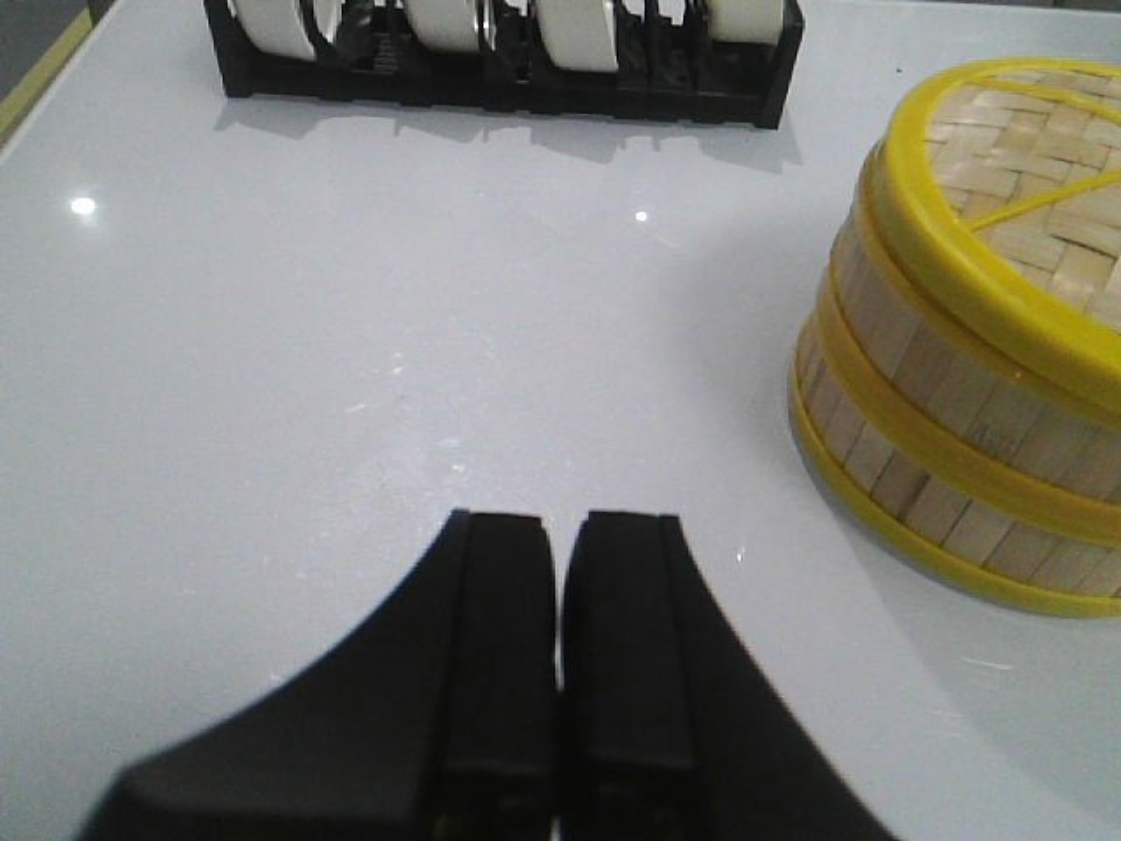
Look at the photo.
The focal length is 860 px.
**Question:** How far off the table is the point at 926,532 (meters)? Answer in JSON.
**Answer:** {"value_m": 0.02}

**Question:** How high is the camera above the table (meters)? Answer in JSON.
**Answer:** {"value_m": 0.33}

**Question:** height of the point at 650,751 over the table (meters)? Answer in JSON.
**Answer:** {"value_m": 0.26}

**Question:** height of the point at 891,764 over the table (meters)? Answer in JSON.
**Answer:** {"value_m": 0.00}

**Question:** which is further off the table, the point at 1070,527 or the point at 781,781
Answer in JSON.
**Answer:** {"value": "point at 781,781"}

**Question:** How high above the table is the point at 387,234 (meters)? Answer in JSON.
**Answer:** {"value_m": 0.00}

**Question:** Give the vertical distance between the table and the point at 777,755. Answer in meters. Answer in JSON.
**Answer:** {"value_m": 0.26}

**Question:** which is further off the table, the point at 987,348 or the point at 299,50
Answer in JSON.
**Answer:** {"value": "point at 987,348"}

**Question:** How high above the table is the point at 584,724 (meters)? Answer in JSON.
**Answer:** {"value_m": 0.26}

